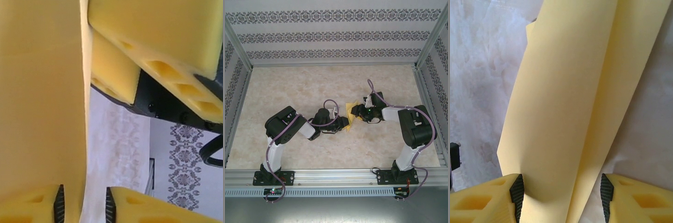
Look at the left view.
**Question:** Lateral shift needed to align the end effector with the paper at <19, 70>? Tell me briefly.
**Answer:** My estimate is 19 mm to the left.

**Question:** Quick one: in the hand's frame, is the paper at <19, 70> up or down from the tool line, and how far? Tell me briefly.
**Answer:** Offset is 46 mm up.

